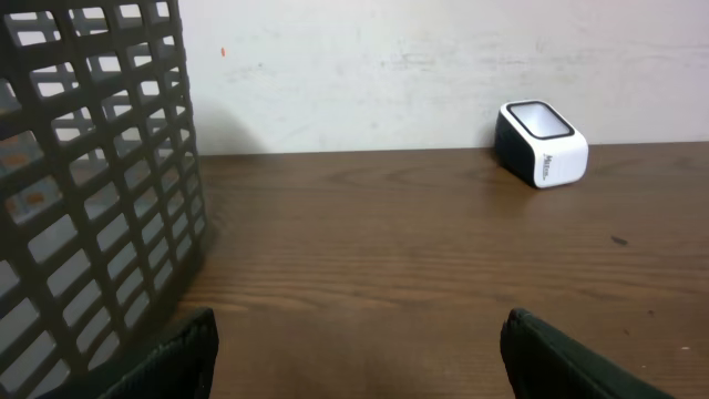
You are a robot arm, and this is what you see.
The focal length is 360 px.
From the viewpoint of this photo, the spot at x=548, y=79 is 22.1 inches away.
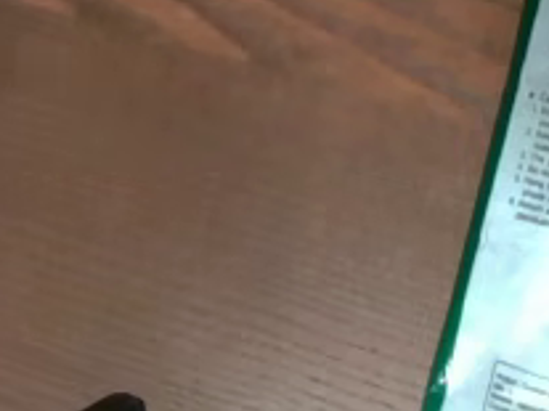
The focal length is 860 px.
From the viewpoint of this photo, the spot at x=330, y=197 is 10.8 inches away.
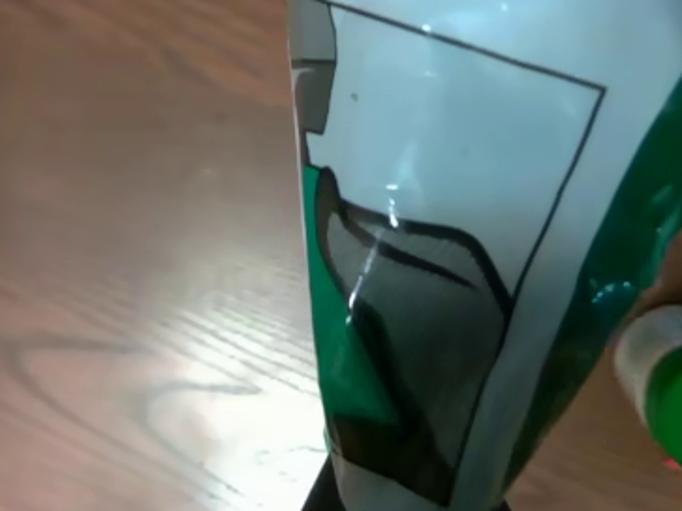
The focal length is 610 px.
From the viewpoint of this photo, the spot at x=280, y=303 is 15.6 inches away.
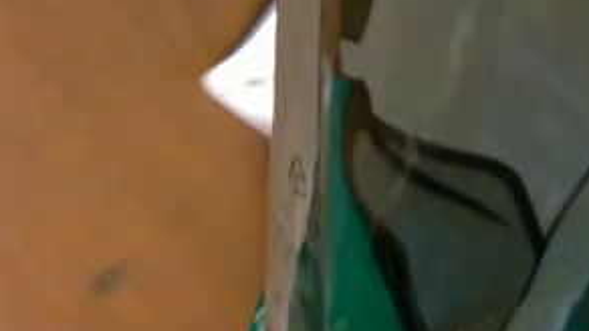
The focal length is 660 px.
From the viewpoint of this photo, the spot at x=259, y=71 is 14.0 inches away.
